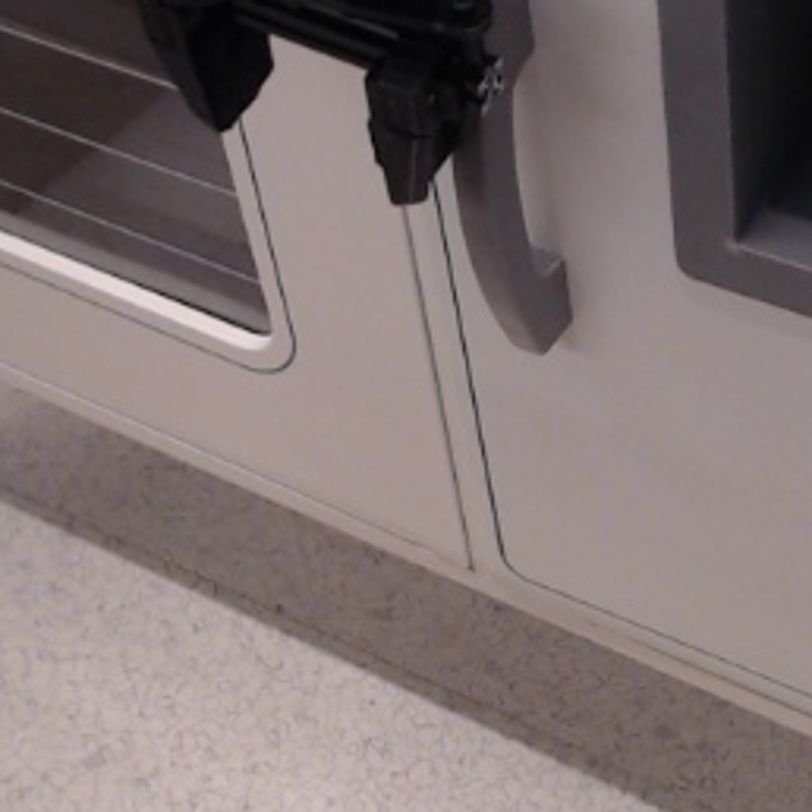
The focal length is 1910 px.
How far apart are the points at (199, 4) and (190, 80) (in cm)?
2.2
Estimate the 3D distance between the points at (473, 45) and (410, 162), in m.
0.04
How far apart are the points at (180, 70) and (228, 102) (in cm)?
2.0
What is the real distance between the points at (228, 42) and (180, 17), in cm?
2.5
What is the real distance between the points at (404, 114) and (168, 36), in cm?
6.6
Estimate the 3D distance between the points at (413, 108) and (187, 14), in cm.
6.3
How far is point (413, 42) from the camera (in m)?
0.43
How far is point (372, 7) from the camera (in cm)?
42.4
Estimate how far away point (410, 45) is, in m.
0.43
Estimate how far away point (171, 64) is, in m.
0.47
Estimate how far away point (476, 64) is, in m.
0.43
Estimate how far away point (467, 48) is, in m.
0.43
